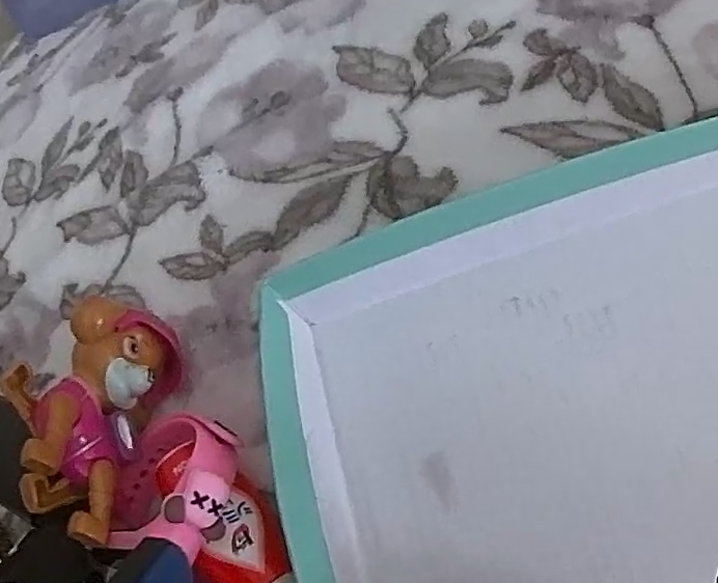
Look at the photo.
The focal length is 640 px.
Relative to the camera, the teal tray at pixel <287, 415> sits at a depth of 17 cm.
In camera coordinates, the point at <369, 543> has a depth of 17 cm.
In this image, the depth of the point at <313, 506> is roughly 16 cm.
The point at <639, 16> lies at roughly 23 cm from the camera.
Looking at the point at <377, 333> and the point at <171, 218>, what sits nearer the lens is the point at <377, 333>.
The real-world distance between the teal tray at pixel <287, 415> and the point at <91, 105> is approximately 25 cm.
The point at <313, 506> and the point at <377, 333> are 6 cm apart.
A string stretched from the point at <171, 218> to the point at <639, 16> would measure 21 cm.
